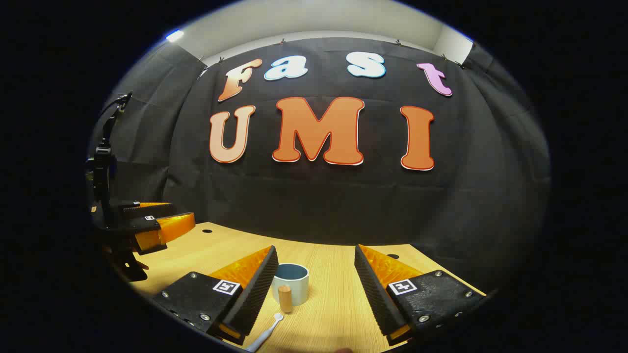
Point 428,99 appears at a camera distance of 18.8 inches.
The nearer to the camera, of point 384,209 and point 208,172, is point 384,209.
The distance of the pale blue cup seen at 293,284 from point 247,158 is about 23.8 inches.
